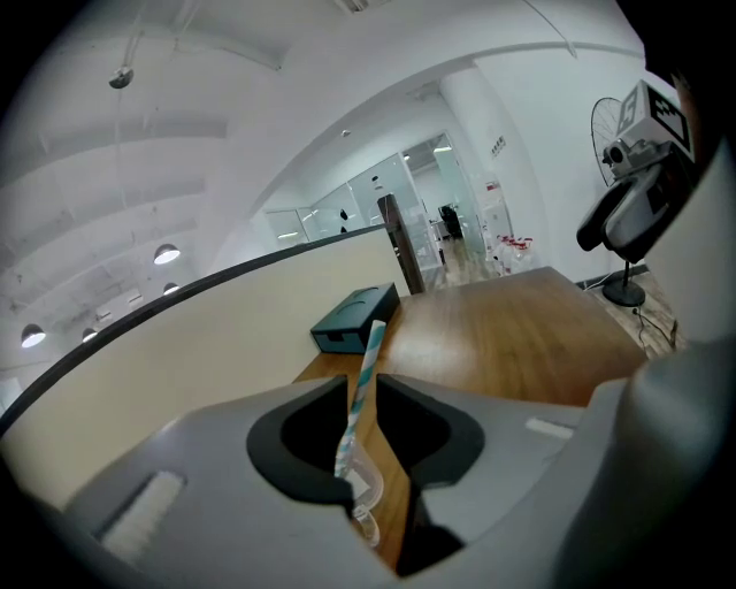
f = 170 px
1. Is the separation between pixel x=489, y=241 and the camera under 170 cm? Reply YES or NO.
NO
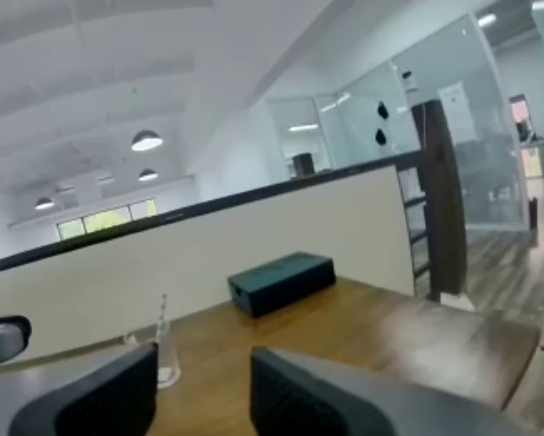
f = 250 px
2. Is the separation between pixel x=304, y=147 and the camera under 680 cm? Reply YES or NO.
YES
